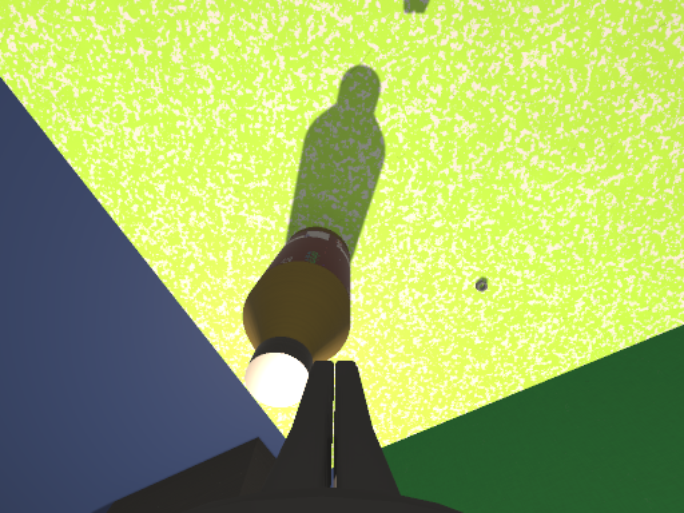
Seen from the camera, the surface at column 40, row 338 lies further off than the surface at column 30, row 120 by about 9.7 inches.
The estimated depth of the surface at column 136, row 8 from the camera is 9.9 inches.
Of the bottle seen at column 297, row 314 and the surface at column 639, row 452, the more distant from the viewpoint is the surface at column 639, row 452.
The surface at column 267, row 436 is at a depth of 54.0 inches.
The direct distance between the bottle seen at column 297, row 314 and the surface at column 30, row 120 works out to 53.9 inches.
Checking the surface at column 349, row 26 against the surface at column 665, row 310, the one with less depth is the surface at column 349, row 26.
